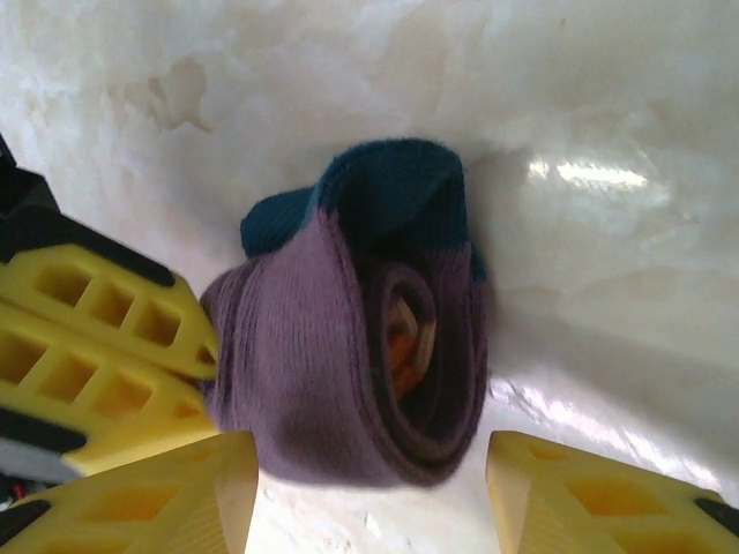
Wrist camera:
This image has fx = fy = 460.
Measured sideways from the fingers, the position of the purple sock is 5 mm left.
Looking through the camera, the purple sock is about 85 mm away.
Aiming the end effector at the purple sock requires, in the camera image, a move up.
